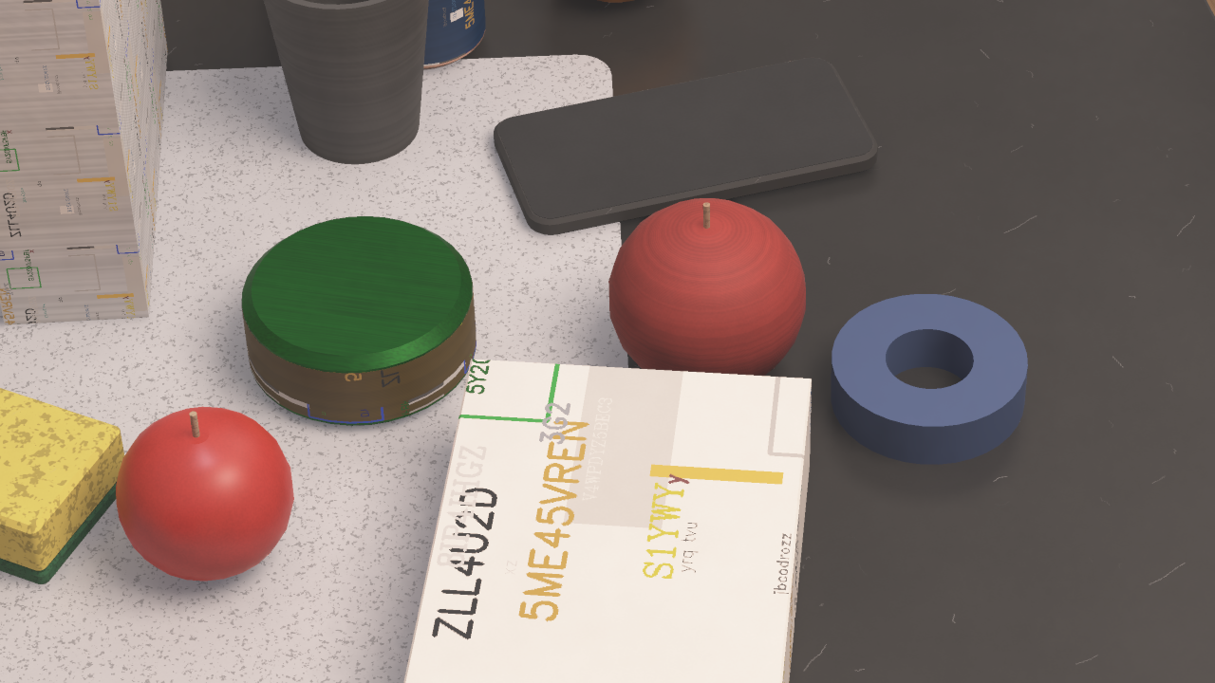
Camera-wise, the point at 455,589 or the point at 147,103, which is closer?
The point at 455,589.
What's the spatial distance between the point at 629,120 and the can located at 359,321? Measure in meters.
~0.18 metres.
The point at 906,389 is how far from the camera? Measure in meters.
~1.20 metres.
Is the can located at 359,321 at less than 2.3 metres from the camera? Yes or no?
Yes.
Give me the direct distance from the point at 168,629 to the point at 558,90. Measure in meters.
~0.32 metres.
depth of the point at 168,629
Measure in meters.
~1.15 metres.
